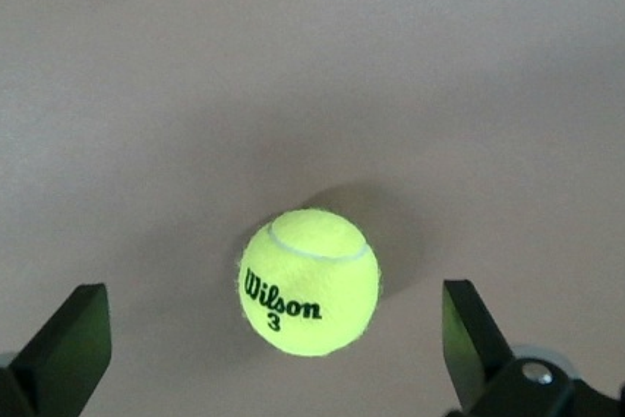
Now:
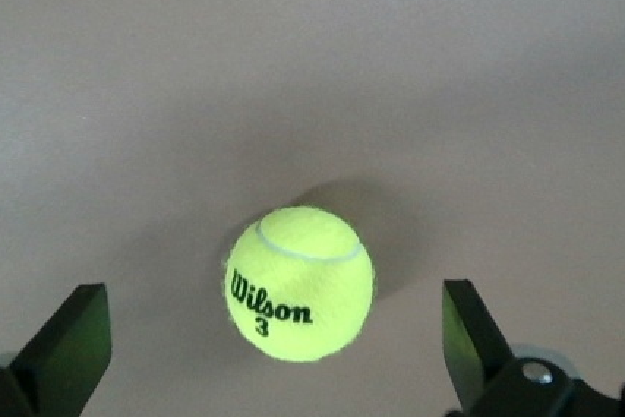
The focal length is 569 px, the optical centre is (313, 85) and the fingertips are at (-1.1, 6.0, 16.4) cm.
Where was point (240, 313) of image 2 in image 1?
[253, 310]
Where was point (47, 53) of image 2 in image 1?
[70, 63]
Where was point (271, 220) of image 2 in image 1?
[282, 221]
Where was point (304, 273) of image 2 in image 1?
[314, 271]
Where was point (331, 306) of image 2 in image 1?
[339, 303]
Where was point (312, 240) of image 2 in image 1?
[321, 240]
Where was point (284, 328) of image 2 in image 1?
[295, 323]
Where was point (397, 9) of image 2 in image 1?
[401, 21]
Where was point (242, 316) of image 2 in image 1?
[255, 312]
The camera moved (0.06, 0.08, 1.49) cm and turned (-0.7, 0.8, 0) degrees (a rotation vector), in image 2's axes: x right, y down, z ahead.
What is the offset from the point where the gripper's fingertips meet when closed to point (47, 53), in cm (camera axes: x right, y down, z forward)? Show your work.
In image 1: (70, 63)
Lens distortion: small, but there's too little parallax to triangulate reliably
Estimated depth ~ 28.8 cm
Right of the camera ~ -13.6 cm
Down from the camera ~ -1.7 cm
Offset = (right, down, depth) - fingertips = (-13.6, -1.7, 28.8) - (-1.1, 6.0, 16.4) = (-12.5, -7.7, 12.4) cm
Between the fingers? no
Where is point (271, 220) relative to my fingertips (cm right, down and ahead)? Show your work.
In image 1: (282, 221)
Lens distortion: small
Corrected for the turn = (282, 221) rotated by (0.7, -0.8, 0) degrees = (274, 214)
Disparity in y = 214 - 220 = -6 px, too small to triangulate
Estimated depth ~ 25.8 cm
Right of the camera = (x - centre x) * depth / focal length = (271 - 313) * 25.8 / 569 = -1.9 cm
Down from the camera = (y - centre y) * depth / focal length = (220 - 85) * 25.8 / 569 = 6.1 cm
Offset = (right, down, depth) - fingertips = (-1.9, 6.1, 25.8) - (-1.1, 6.0, 16.4) = (-0.8, 0.1, 9.4) cm
Between the fingers? no
